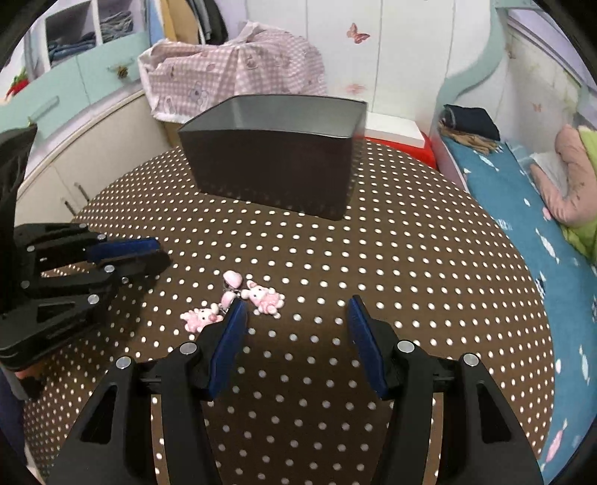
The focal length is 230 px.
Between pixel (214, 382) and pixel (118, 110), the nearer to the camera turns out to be pixel (214, 382).
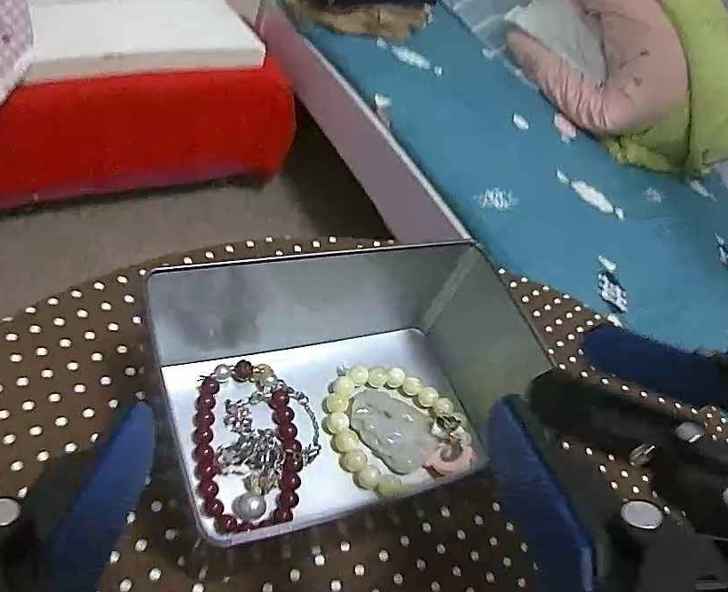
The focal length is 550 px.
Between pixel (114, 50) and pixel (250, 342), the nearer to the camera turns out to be pixel (250, 342).
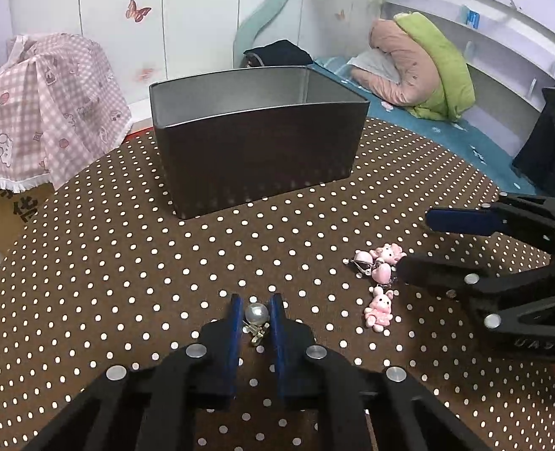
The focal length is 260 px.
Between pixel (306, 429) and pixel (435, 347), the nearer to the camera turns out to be pixel (306, 429).
